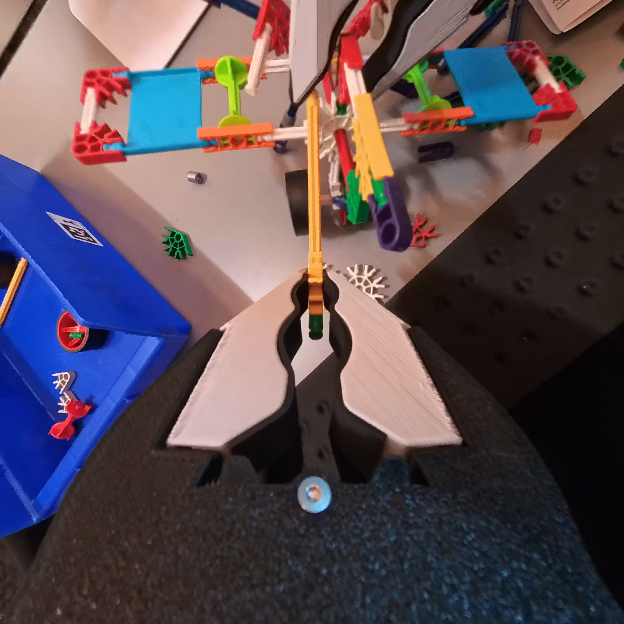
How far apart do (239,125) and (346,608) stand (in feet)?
0.577

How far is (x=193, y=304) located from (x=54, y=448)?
20.2 centimetres

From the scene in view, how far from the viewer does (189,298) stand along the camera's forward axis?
0.902ft

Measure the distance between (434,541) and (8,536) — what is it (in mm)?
423

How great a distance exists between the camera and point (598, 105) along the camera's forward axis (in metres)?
0.178

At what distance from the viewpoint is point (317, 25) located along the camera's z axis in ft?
0.354

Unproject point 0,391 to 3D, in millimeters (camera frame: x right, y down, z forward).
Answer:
(-315, 80, 315)

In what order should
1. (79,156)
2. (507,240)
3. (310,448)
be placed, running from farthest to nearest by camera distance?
1. (310,448)
2. (507,240)
3. (79,156)

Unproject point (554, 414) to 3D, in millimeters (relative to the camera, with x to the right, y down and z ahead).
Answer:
(145, 61, 175)

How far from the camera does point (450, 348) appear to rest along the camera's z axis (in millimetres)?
190

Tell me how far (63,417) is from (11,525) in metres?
0.095

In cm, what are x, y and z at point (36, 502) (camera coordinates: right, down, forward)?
(-22.7, 15.7, 26.0)

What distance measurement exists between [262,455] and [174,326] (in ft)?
0.669

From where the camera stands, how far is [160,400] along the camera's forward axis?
0.242ft

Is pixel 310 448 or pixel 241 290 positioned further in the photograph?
pixel 241 290

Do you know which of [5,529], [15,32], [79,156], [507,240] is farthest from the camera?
[15,32]

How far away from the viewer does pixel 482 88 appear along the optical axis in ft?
0.510

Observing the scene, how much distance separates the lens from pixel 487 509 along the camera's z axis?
0.052 meters

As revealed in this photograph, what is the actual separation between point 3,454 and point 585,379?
17.84 inches

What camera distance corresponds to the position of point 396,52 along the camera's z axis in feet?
0.399

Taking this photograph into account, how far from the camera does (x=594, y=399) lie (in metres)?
0.165

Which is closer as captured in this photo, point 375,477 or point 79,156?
point 375,477

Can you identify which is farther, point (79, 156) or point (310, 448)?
point (310, 448)
